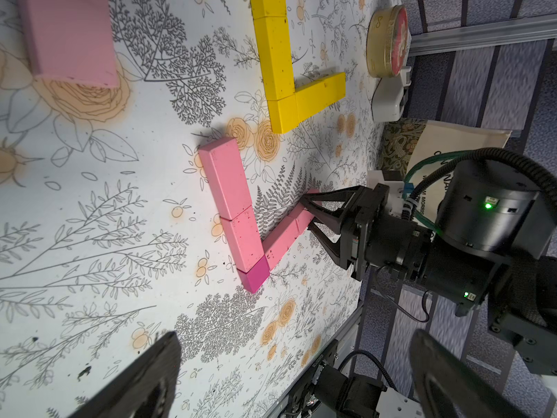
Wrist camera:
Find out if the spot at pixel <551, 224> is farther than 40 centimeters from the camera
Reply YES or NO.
NO
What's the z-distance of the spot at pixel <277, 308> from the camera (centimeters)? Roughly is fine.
33
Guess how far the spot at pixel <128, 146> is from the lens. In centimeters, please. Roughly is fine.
15
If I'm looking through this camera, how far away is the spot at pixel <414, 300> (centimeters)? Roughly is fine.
66
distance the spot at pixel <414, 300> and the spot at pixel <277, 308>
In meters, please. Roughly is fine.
0.52
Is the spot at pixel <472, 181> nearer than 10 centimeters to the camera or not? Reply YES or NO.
NO
